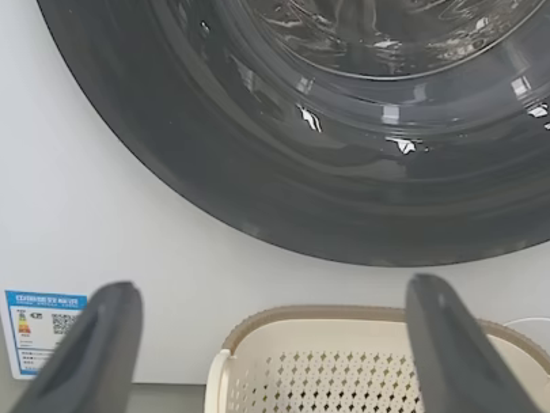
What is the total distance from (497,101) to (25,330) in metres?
0.419

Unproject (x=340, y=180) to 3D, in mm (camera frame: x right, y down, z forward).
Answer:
(46, -18, 468)

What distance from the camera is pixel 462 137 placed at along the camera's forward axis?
0.474 metres

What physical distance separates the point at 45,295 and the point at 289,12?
0.293 meters

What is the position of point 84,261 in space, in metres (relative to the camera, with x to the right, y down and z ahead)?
(-0.146, 0.043, 0.526)

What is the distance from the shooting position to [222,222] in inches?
20.30

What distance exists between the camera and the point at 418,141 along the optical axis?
18.84 inches

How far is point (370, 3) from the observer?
18.48 inches

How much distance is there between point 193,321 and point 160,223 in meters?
0.108

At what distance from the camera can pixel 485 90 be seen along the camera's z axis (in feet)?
1.591

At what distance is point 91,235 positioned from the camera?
0.512m

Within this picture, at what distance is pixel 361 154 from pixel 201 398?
0.311 m

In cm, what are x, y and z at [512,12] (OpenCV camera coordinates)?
(16.8, -13.6, 46.7)

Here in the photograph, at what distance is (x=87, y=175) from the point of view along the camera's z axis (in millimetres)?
480

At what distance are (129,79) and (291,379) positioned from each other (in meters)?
0.312

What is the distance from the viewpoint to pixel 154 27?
406 mm

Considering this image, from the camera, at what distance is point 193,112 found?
43.3 cm
